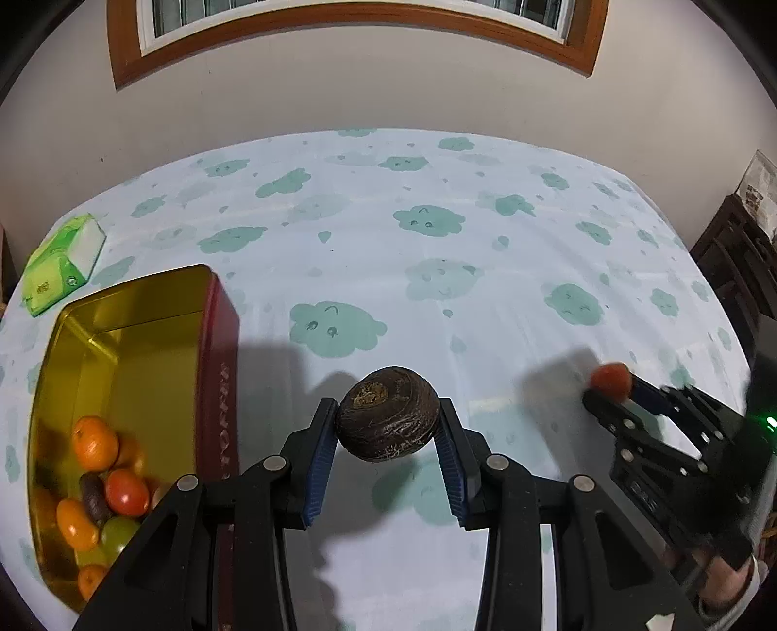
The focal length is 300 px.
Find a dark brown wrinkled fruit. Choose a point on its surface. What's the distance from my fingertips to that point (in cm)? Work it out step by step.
Where the fingertips would meet: at (386, 408), depth ~ 13.1 cm
Dark brown wrinkled fruit: at (387, 417), depth ~ 9.7 cm
Ahead = object depth - fingertip depth = 9.7 - 13.1 = -3.4 cm
Right of the fingertips ~ 0.0 cm
Down from the fingertips ~ -0.6 cm
Distance = sqrt(ahead**2 + right**2 + down**2) = sqrt((-3.4)**2 + 0.0**2 + (-0.6)**2) = 3.5 cm
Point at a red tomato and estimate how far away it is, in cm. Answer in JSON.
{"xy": [611, 380], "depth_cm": 16.5}
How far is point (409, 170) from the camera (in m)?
0.329
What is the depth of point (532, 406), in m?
0.178
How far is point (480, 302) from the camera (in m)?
0.222
